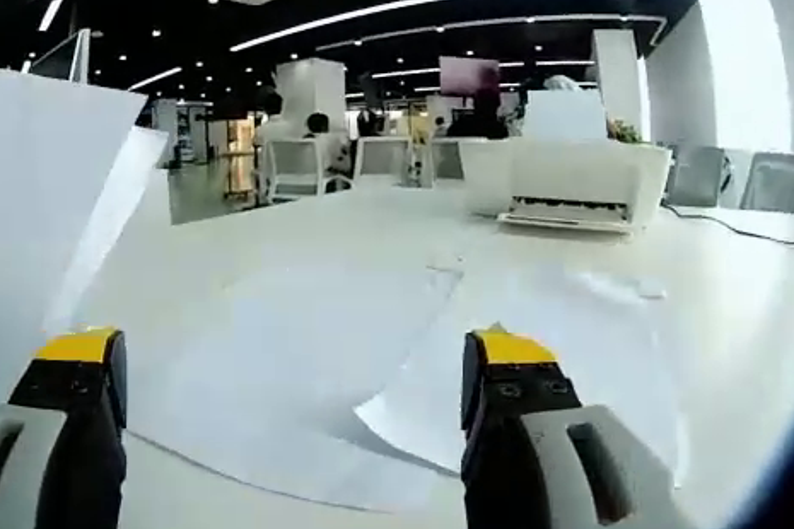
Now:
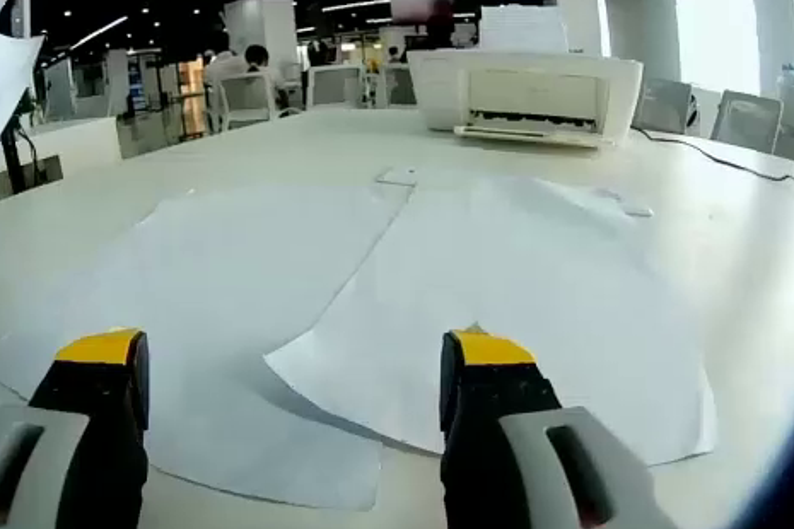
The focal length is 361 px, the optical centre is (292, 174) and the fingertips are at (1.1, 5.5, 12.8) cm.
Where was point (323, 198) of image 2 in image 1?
[383, 282]
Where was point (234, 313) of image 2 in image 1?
[317, 374]
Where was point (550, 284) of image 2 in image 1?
[570, 362]
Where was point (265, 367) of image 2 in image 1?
[353, 417]
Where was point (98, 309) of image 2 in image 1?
[192, 366]
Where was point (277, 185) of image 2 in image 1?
[341, 266]
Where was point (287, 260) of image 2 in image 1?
[357, 335]
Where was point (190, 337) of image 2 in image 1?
[280, 390]
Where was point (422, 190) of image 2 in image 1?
[470, 277]
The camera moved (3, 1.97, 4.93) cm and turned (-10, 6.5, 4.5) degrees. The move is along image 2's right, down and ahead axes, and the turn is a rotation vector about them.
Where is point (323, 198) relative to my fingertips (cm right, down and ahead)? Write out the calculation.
Match in image 1: (383, 282)
Lens distortion: too large to triangulate
Estimated depth: about 33.5 cm
Right of the camera = (x - centre x) * depth / focal length = (323 - 292) * 33.5 / 361 = 2.9 cm
Down from the camera = (y - centre y) * depth / focal length = (198 - 174) * 33.5 / 361 = 2.2 cm
Offset = (right, down, depth) - fingertips = (2.9, 2.2, 33.5) - (1.1, 5.5, 12.8) = (1.8, -3.3, 20.7) cm
If I closed now, would that point be between the fingertips? no
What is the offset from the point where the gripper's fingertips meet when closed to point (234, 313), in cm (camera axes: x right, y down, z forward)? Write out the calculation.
Match in image 1: (317, 374)
Lens distortion: too large to triangulate
Estimated depth: about 17.4 cm
Right of the camera: about -3.0 cm
Down from the camera: about 7.1 cm
Offset = (right, down, depth) - fingertips = (-3.0, 7.1, 17.4) - (1.1, 5.5, 12.8) = (-4.1, 1.6, 4.6) cm
If I closed now, would that point be between the fingertips? no
